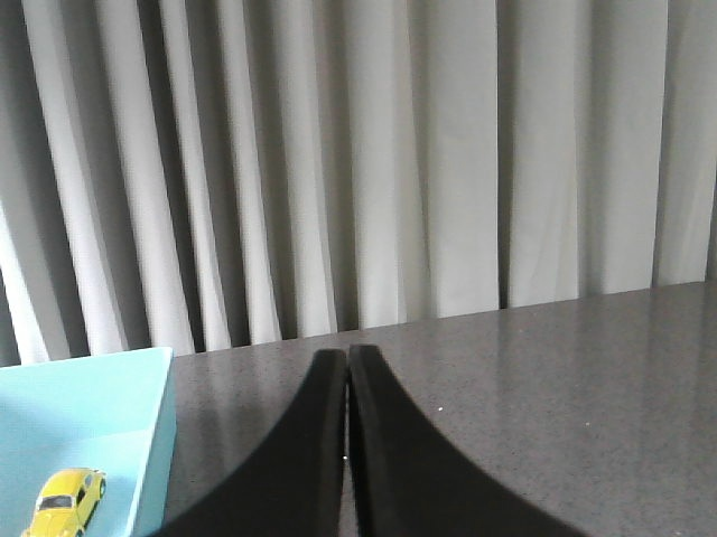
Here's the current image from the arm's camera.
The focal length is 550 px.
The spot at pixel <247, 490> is 32.0cm above the work surface.
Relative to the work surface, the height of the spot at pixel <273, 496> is 32.0cm.
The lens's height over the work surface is 36.4cm.
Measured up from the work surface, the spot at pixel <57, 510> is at 4.5cm.
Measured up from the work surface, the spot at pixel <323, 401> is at 31.8cm.
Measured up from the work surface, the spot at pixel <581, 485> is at 0.0cm.
